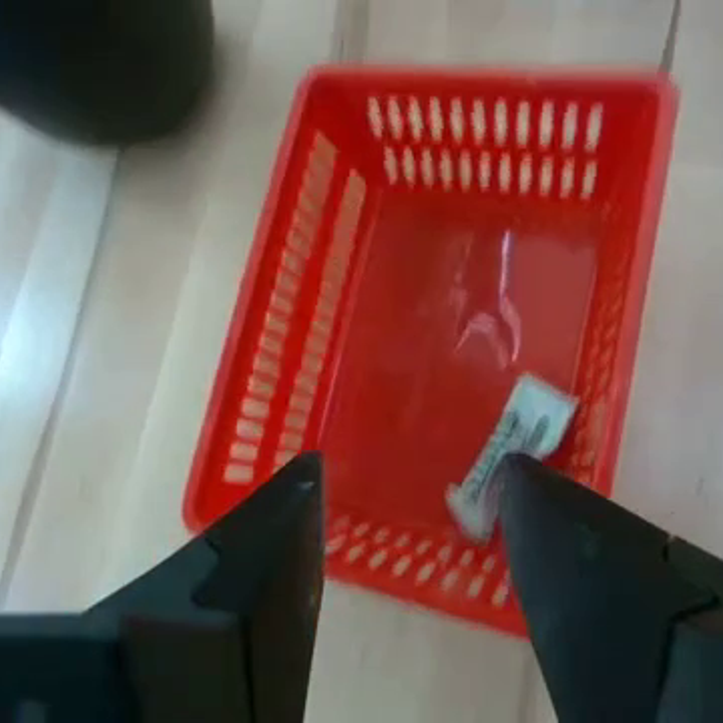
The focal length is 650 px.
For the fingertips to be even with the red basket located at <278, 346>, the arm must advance 10.6 cm.
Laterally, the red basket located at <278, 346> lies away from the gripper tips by 3.6 cm to the left.
